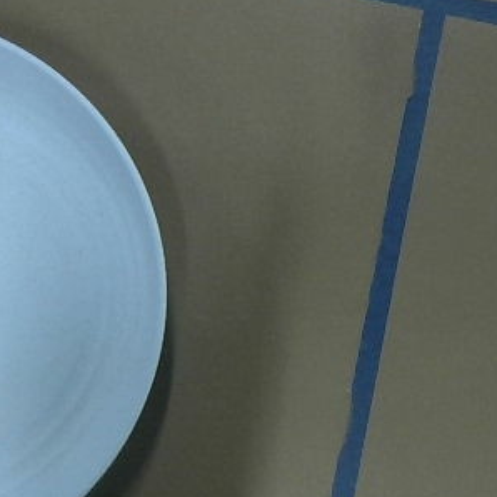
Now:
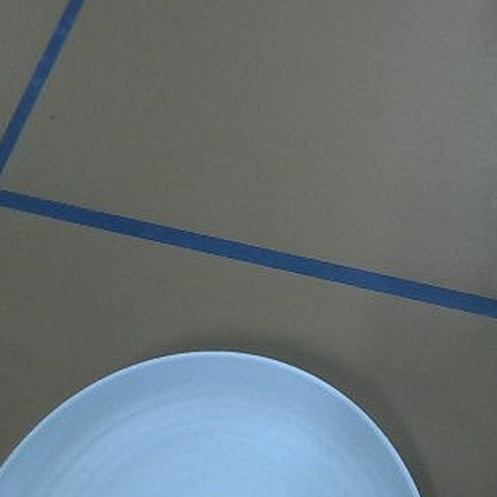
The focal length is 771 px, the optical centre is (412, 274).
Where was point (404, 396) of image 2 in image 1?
[128, 66]
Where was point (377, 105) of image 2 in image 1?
out of view
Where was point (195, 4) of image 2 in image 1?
out of view
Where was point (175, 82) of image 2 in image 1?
out of view
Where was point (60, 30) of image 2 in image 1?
out of view
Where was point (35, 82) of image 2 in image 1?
out of view
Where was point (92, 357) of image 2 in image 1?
out of view
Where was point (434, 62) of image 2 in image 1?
out of view
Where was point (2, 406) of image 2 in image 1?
out of view
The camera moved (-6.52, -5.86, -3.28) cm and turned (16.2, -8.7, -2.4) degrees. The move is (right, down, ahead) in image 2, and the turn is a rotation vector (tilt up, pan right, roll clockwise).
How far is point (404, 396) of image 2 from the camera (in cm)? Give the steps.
Match in image 1: (128, 66)
Lens distortion: small
With the camera's turn undone = (128, 66) rotated by (-16.2, 8.7, 2.4) degrees = (267, 285)
Disparity in x = 267 - 404 = -137 px
Pixels from centre = 267 - 412 = -145 px
Depth = (focal length * move right - pixels from centre * move ahead) / disparity = (771 * (-6.52) - (-145) * (-3.28)) / (-137) = (-5026.92 - 475.6) / (-137) = -5502.52 / (-137) = 40.2 cm
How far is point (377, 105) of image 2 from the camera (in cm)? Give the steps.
Match in image 1: out of view, so can't triangulate
Estimated depth: about 45.6 cm
